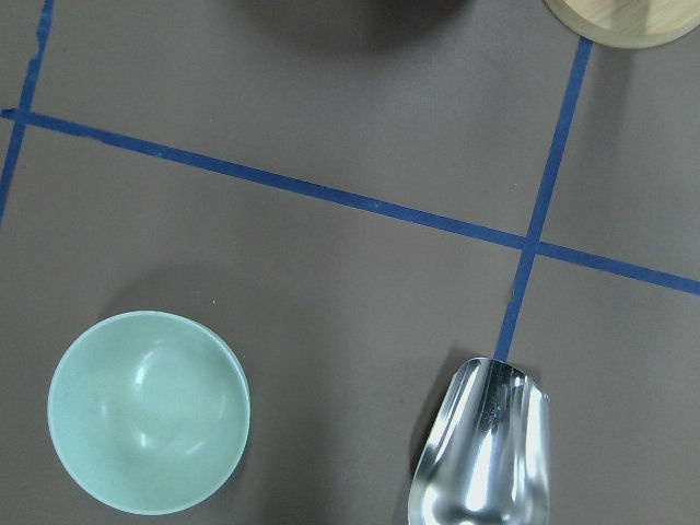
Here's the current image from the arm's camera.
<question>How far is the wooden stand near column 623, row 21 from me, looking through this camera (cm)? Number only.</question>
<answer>36.2</answer>
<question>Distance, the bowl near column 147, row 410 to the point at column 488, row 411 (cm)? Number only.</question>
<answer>25.1</answer>
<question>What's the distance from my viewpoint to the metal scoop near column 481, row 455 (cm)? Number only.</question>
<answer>35.6</answer>
